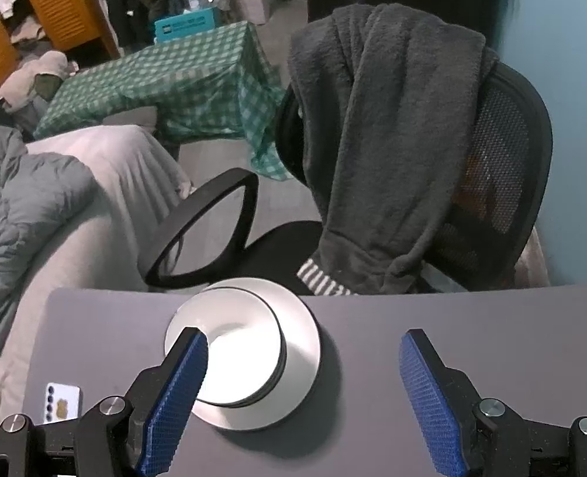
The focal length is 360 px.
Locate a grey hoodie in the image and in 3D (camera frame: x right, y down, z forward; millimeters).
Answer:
(377, 130), at (108, -140, 442)

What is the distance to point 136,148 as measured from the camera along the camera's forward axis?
1045 millimetres

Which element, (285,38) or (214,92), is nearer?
(214,92)

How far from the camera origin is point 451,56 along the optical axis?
329 millimetres

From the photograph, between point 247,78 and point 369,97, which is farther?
point 247,78

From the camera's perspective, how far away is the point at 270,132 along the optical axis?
141.4cm

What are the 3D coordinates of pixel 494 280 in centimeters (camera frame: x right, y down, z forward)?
(25.3, 5.2, 40.4)

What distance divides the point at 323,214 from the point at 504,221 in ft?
1.06

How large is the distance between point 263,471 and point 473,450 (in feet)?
1.06

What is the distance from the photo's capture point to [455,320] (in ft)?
1.19

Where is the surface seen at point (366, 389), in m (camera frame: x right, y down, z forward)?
(0.074, 0.155, 0.344)

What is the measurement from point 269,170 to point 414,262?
0.90 m

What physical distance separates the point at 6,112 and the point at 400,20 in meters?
1.92

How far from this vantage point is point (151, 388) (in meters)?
0.08

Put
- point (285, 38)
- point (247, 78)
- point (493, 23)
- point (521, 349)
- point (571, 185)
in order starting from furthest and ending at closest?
point (285, 38) → point (247, 78) → point (493, 23) → point (571, 185) → point (521, 349)

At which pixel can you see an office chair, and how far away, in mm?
[506, 171], 357 mm

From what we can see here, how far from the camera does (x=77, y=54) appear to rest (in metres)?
1.68

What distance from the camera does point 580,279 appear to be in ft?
1.60

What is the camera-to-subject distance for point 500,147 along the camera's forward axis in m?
0.35

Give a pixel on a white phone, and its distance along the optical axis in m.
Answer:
(62, 402), 0.370 m
